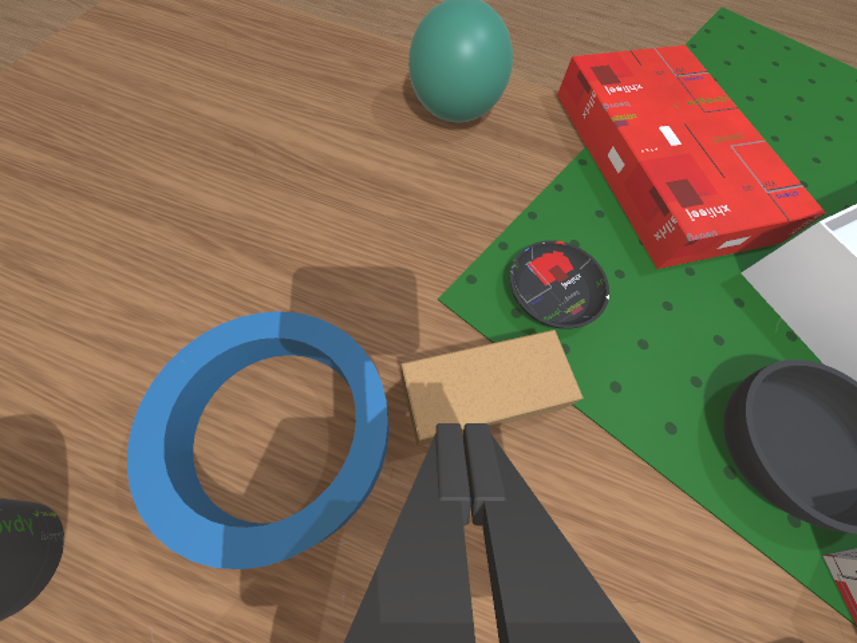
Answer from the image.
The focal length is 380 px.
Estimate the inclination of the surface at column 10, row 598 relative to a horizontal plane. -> 85°
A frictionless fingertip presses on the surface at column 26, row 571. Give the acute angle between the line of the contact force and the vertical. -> 85°
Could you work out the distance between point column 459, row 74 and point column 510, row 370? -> 0.175m
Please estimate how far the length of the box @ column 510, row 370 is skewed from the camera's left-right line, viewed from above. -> 14°
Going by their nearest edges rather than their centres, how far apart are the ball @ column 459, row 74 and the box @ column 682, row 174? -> 0.049m
